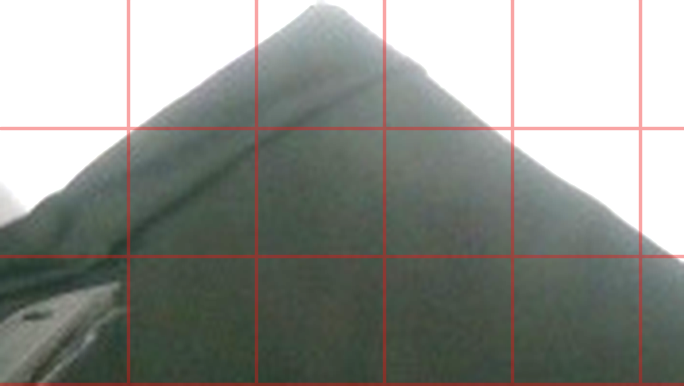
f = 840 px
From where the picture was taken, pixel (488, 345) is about 20.3 centimeters away.
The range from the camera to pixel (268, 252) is 22.3 centimeters.
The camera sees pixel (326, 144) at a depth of 25.0 centimeters.
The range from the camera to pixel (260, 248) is 22.4 centimeters.
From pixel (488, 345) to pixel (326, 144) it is 8.0 centimeters.
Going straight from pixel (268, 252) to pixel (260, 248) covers 0.2 centimeters.
